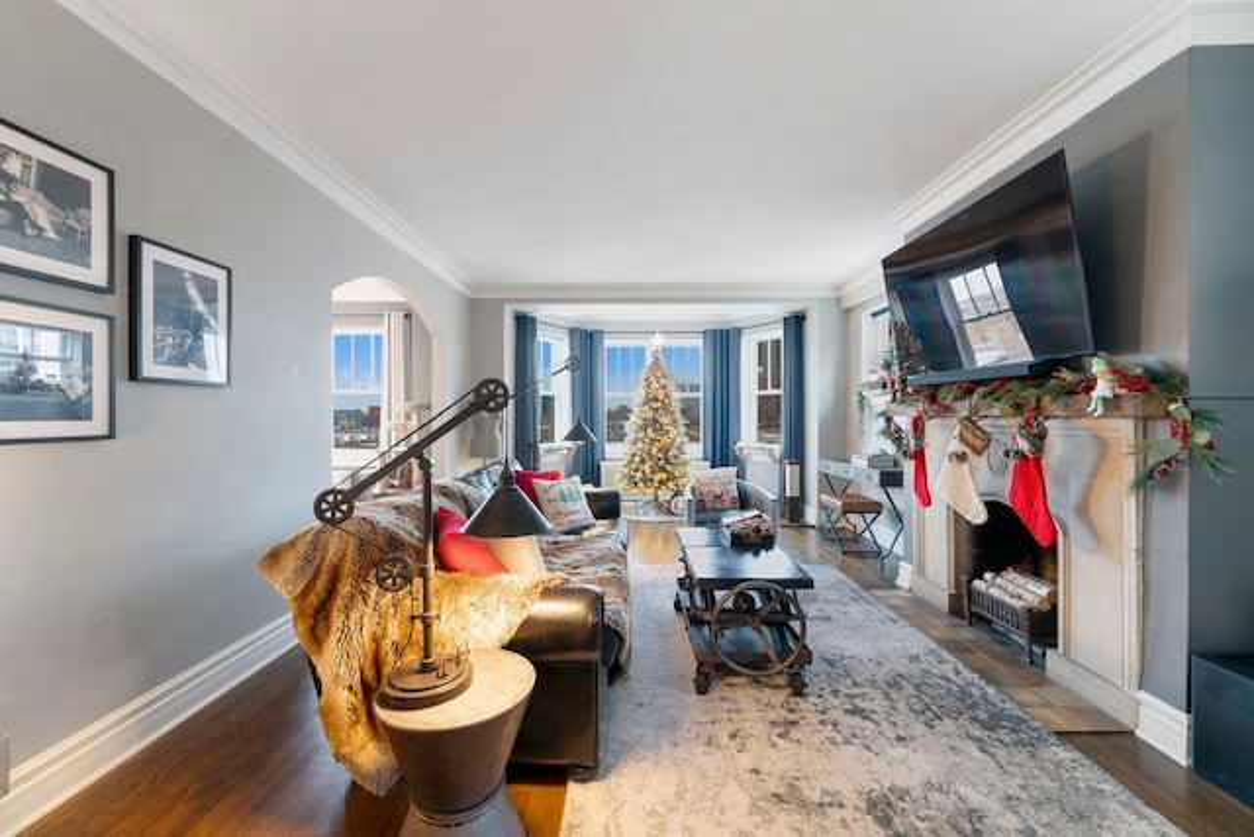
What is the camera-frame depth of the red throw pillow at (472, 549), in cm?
201.6
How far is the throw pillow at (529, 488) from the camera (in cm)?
395.0
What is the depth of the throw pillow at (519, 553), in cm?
205.3
